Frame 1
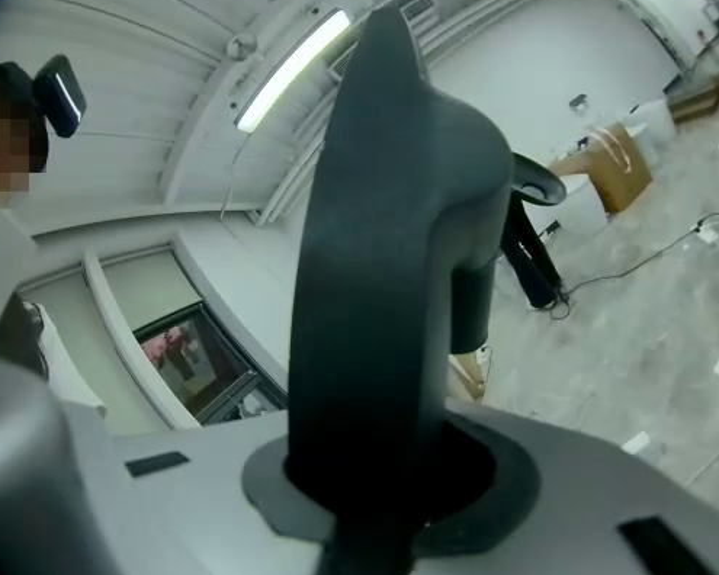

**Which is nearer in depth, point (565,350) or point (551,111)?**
point (565,350)

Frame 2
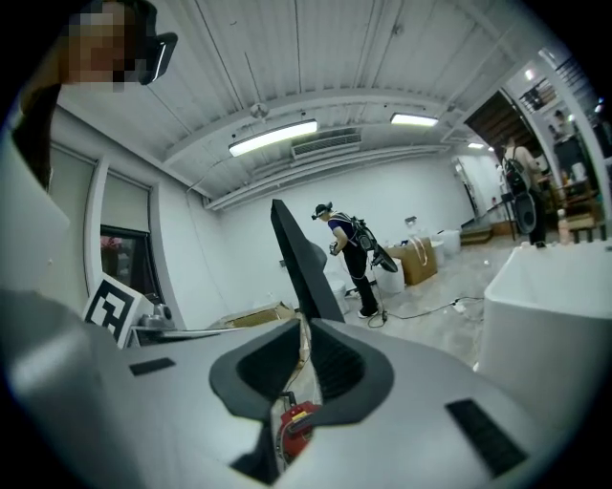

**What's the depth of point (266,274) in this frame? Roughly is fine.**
approx. 2.7 metres

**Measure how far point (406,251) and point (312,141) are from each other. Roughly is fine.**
approx. 2.3 metres

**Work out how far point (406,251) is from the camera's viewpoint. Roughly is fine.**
approx. 1.9 metres

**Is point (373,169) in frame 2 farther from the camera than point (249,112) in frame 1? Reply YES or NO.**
YES

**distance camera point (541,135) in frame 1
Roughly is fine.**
approx. 1.6 metres

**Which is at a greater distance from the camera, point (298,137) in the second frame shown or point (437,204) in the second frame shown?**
point (437,204) in the second frame shown

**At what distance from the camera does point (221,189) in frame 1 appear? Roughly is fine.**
approx. 2.1 metres

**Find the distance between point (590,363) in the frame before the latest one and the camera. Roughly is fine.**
approx. 0.7 metres

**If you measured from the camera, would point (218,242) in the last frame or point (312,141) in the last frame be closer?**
point (312,141) in the last frame

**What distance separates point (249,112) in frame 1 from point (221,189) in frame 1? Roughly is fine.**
approx. 1.1 metres

